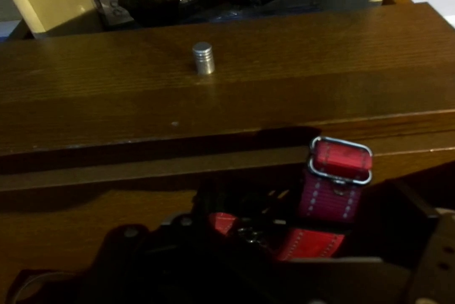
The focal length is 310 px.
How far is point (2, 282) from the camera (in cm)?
23.9
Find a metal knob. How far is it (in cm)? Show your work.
Location: (202, 49)
Edge pixels: (201, 41), (206, 74)
Size in the image = sqrt((206 - 201)^2 + (74 - 41)^2) = 33 px
Physical size ≈ 2.0 cm
Distance from the camera = focal length * physical size / size in the image = 310 * 2.0 / 33 = 18.8 cm
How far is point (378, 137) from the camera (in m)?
0.173
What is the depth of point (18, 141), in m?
0.168
